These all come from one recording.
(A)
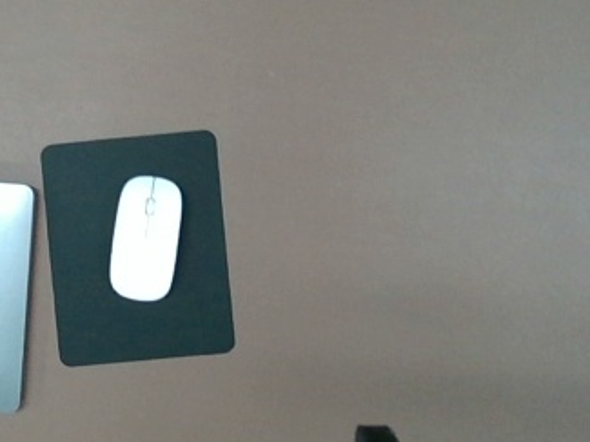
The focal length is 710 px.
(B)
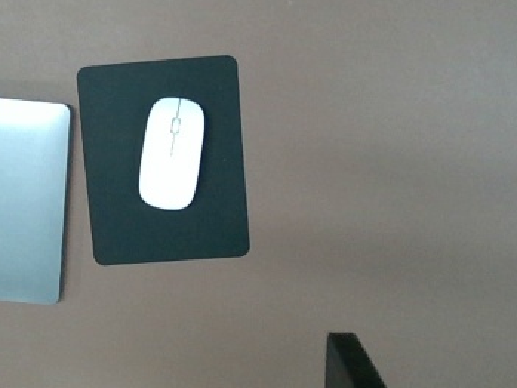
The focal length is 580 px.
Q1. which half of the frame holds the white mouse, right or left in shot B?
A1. left

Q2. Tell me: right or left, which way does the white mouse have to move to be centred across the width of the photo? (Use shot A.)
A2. right

